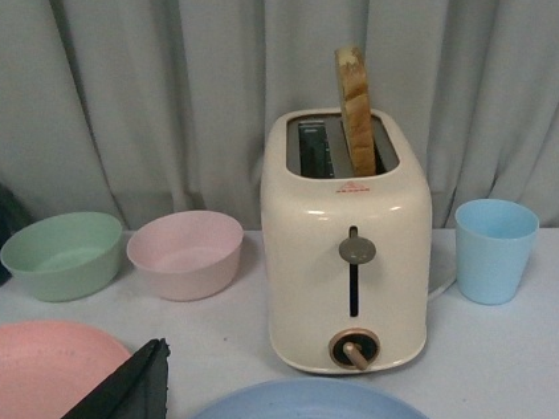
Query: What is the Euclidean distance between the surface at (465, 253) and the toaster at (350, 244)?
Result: The real-world distance between the surface at (465, 253) and the toaster at (350, 244) is approximately 187 mm.
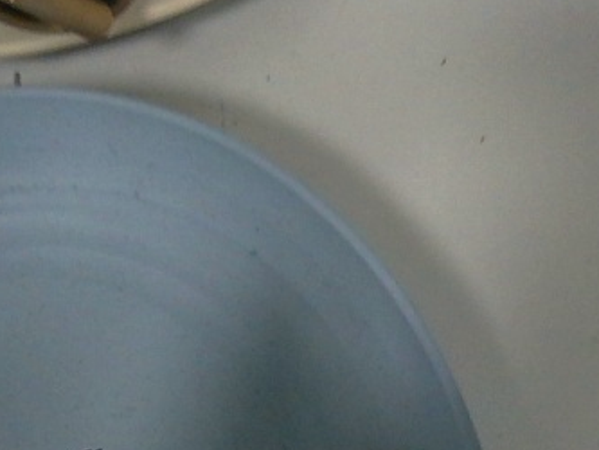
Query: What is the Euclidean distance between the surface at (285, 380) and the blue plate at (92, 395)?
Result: The real-world distance between the surface at (285, 380) and the blue plate at (92, 395) is approximately 45 mm.
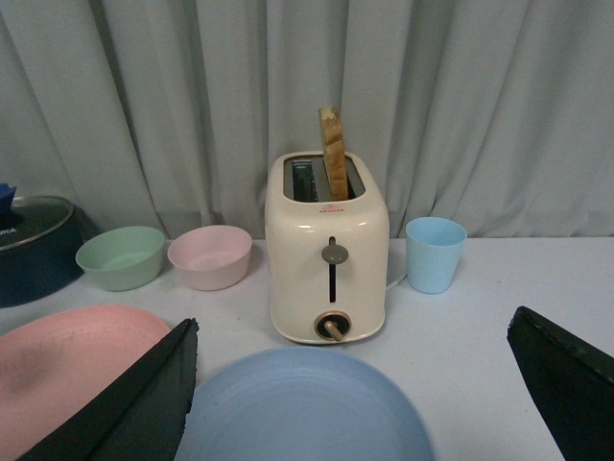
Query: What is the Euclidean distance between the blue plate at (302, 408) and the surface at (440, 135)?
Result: The real-world distance between the blue plate at (302, 408) and the surface at (440, 135) is approximately 377 mm.
